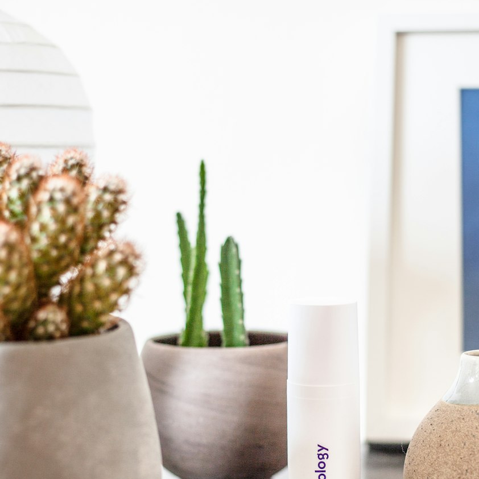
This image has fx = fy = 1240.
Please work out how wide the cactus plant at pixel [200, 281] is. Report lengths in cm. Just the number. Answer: 3.2
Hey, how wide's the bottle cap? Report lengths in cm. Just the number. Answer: 3.2
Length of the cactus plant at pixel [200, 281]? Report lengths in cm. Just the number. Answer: 10.1
